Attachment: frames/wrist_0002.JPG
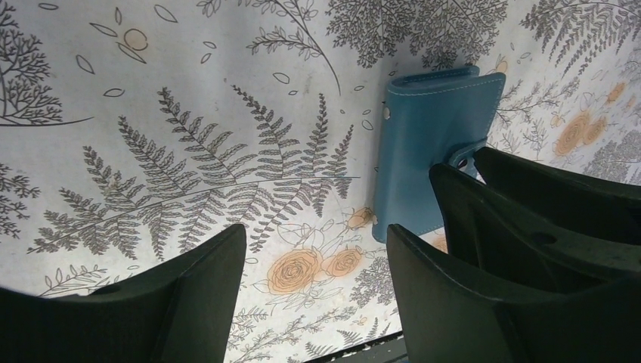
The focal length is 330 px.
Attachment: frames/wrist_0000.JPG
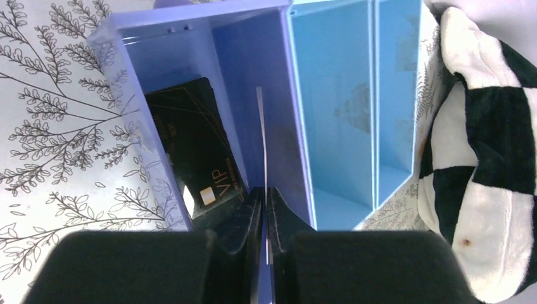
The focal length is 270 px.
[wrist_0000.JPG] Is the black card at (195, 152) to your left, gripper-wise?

yes

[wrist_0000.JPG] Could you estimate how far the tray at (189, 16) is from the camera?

about 9.6 centimetres

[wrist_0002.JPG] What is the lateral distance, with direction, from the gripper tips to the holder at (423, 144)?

right by 5.9 centimetres

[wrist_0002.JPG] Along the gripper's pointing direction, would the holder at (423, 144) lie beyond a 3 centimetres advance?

yes

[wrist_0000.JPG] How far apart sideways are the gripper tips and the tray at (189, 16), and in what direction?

left by 2.6 centimetres

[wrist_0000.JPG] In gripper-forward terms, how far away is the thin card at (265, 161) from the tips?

about 2.8 centimetres

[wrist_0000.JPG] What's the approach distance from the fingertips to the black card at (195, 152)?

about 3.2 centimetres

